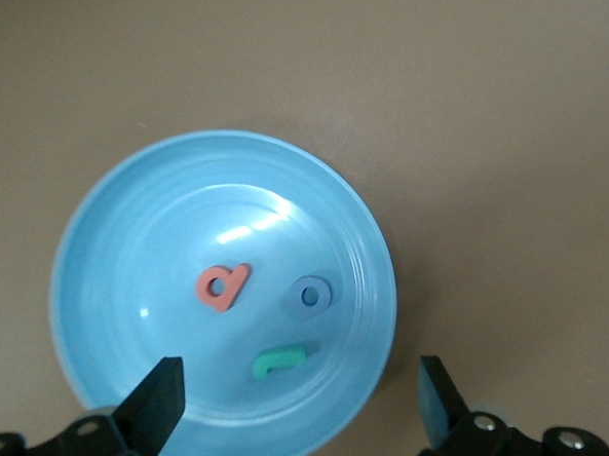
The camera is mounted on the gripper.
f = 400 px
From the end effector fingertips to the blue plate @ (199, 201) it is 5 inches.
